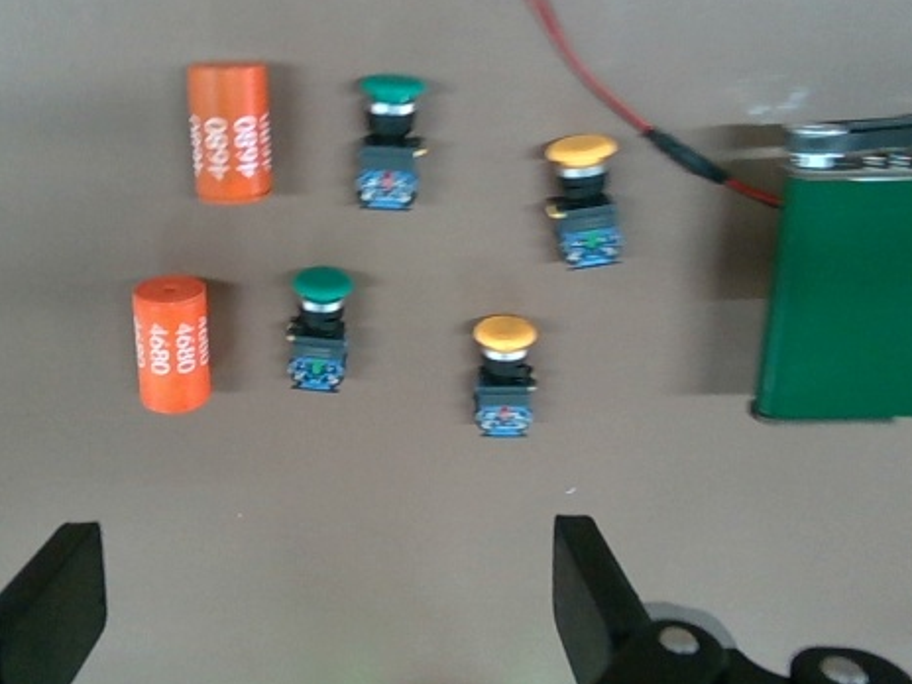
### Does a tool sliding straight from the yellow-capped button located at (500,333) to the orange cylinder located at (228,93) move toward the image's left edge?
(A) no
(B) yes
B

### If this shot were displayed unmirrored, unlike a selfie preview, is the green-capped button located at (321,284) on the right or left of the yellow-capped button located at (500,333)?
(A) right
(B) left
B

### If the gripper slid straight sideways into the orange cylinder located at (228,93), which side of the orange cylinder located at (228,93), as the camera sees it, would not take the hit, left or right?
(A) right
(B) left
B

